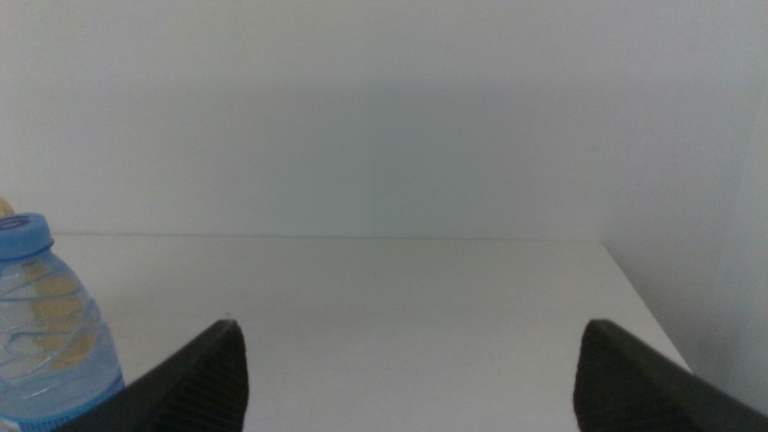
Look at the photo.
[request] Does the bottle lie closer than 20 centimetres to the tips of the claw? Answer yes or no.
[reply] no
